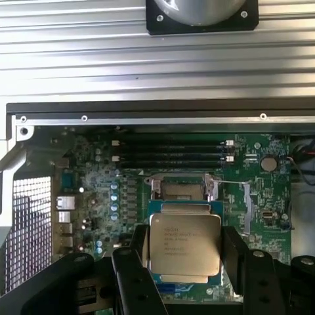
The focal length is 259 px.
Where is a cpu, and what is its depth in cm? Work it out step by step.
Location: (184, 245)
Endpoints: (183, 283), (186, 202)
Apparent size = sqrt((186 - 183)**2 + (283 - 202)**2) = 81 px
Physical size ~ 4.3 cm
Depth = focal length * physical size / apparent size = 259 * 4.3 / 81 = 13.7 cm
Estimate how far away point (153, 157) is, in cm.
34.9
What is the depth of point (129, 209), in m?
0.35
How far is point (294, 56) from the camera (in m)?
0.36
